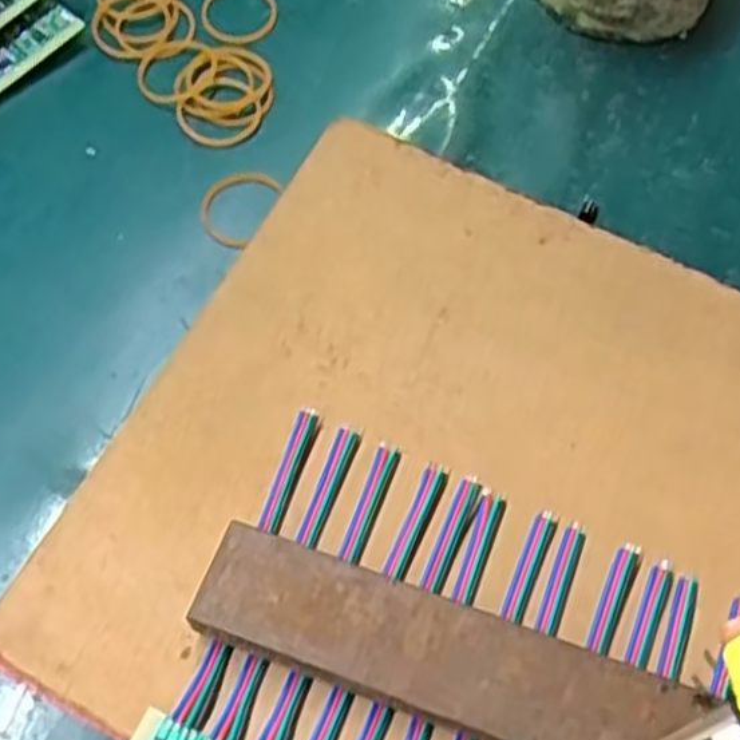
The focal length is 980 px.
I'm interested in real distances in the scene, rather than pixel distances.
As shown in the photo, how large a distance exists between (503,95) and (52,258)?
0.623ft

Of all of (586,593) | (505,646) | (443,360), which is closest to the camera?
(505,646)

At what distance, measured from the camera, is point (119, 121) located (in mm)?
391

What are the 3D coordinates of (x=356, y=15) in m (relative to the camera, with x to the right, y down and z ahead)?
(-0.006, -0.155, 0.422)

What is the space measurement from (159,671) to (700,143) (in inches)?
11.02

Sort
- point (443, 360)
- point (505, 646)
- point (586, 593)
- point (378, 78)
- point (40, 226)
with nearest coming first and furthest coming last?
point (505, 646) < point (586, 593) < point (443, 360) < point (40, 226) < point (378, 78)

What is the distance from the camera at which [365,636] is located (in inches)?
10.45

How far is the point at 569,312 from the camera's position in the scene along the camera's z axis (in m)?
0.33

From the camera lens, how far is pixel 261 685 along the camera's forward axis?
27.7cm

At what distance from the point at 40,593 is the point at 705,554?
19.5 cm

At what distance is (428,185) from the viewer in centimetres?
35.4

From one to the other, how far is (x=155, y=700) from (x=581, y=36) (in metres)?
0.31

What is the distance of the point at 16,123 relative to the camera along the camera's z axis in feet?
1.28

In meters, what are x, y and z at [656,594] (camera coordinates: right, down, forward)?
(0.084, 0.066, 0.290)

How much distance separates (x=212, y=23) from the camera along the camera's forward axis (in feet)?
1.37

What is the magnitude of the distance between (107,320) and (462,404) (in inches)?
5.17

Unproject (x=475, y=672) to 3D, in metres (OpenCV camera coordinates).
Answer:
(0.028, 0.079, 0.261)

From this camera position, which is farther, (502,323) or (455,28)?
(455,28)

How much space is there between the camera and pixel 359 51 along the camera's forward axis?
41.1 cm

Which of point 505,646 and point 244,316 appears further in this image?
point 244,316

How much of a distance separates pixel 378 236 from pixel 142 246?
0.09 meters

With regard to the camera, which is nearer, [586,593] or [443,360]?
[586,593]

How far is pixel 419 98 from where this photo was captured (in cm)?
40.0
